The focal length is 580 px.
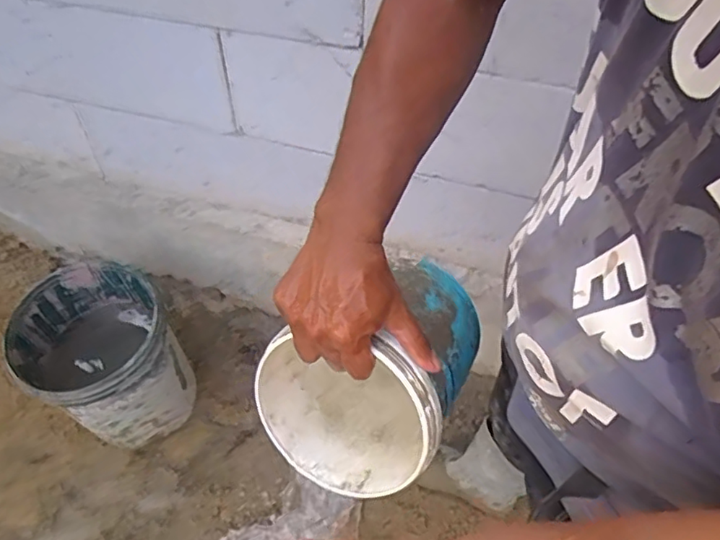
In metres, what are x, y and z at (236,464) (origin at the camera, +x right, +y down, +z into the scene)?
(-0.280, 0.440, 1.294)

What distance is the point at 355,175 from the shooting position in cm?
46.0

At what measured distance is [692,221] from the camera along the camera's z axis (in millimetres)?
250

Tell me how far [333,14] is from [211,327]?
2.966 ft

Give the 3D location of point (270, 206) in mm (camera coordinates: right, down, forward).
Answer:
(-176, -125, 1123)

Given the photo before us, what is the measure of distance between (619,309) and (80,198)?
47.92 inches

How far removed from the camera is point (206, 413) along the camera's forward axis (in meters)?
1.35

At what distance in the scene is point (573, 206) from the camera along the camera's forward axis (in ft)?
1.16

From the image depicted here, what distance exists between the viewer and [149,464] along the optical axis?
128.4cm

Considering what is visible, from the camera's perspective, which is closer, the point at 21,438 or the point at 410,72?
the point at 410,72

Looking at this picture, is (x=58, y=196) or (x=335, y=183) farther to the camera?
(x=58, y=196)

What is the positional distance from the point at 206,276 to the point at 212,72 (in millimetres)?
550

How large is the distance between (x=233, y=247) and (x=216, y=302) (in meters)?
0.24

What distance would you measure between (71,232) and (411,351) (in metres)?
1.15

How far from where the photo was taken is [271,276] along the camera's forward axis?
1.27 meters

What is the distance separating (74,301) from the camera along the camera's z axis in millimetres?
1204

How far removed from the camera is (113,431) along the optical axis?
118.9 cm

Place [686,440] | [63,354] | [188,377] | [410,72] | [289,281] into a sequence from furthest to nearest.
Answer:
1. [188,377]
2. [63,354]
3. [289,281]
4. [410,72]
5. [686,440]

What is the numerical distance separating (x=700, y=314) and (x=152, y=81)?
3.084 ft

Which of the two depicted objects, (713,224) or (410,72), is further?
(410,72)

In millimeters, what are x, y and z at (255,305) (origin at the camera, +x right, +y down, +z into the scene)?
(-254, 87, 1386)

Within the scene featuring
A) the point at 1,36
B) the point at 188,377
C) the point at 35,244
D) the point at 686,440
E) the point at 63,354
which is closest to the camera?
the point at 686,440

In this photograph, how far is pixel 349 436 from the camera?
0.60 meters
